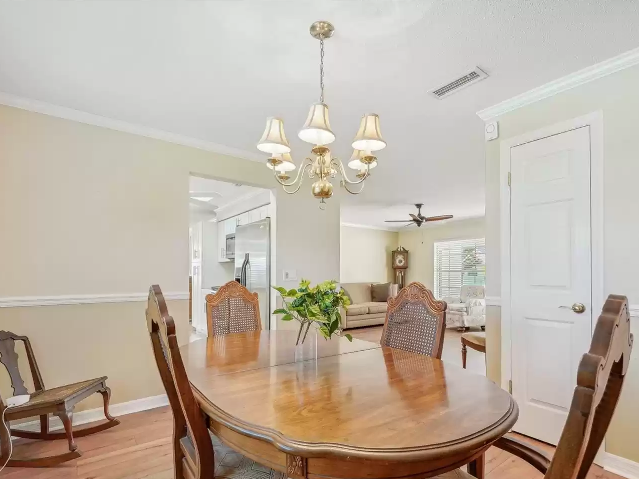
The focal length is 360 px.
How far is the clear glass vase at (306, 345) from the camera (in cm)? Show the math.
Edges: (311, 324), (306, 359)
Actual span ≈ 19.5 cm
Apparent span = √((311 − 306)² + (359 − 324)²) = 35 px
Depth = focal length × actual span ÷ apparent span = 360 × 19.5 ÷ 35 = 200.6 cm
